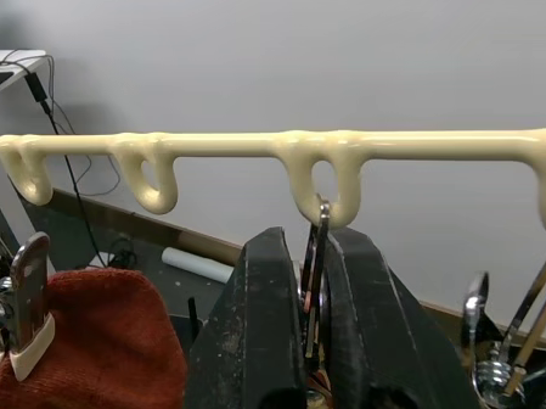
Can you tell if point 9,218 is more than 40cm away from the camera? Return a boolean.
true

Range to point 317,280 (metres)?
Roughly 0.092m.

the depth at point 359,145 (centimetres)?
About 8.6cm.

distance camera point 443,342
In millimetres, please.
Point 443,342 sits about 66mm away.

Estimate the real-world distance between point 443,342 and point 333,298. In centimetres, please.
About 1.9cm, straight-line.

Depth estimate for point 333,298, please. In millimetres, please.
I'd say 79mm.

